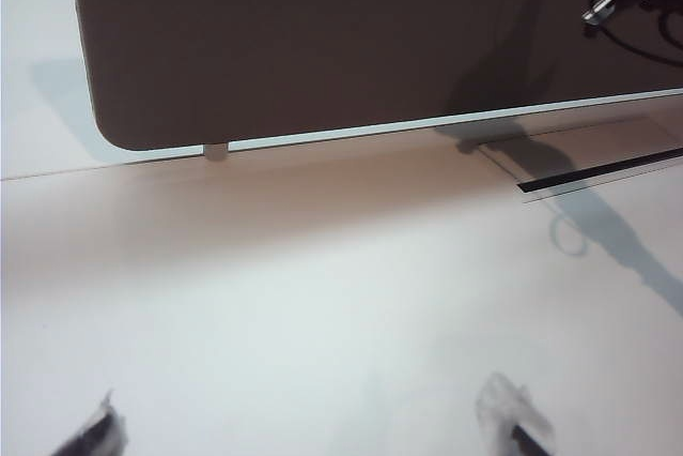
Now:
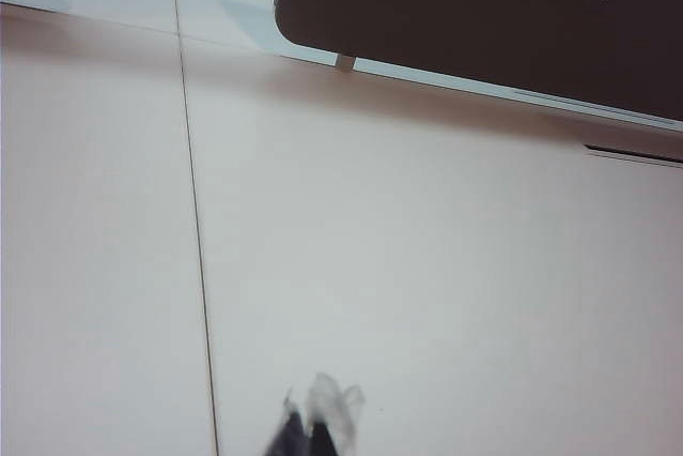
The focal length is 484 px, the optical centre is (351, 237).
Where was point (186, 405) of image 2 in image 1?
out of view
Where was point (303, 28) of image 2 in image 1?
[144, 136]
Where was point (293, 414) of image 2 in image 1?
moved
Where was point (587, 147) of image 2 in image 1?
[520, 187]
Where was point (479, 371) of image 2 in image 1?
out of view
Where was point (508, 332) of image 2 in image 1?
out of view
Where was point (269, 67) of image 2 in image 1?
[110, 202]
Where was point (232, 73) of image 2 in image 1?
[54, 241]
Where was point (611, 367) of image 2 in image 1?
out of view
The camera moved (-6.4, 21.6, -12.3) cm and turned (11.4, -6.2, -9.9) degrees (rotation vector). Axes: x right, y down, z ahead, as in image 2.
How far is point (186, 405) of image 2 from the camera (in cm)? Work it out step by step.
In image 1: out of view, so can't triangulate
Depth by eye ≈ 21.7 cm
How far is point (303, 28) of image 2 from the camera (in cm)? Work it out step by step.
In image 1: (144, 136)
Lens distortion: small
Without the rotation = (144, 136) rotated by (-11.4, 6.2, 9.9) degrees = (219, 208)
Parallax in y = 208 - 28 = 180 px
Pixels from centre = 208 - 237 = -29 px
Depth = (focal length * move down - pixels from centre * move ahead) / parallax = (484 * 21.6 - (-29) * (-12.3)) / 180 = (10454.4 - 356.7) / 180 = 10097.7 / 180 = 56.1 cm
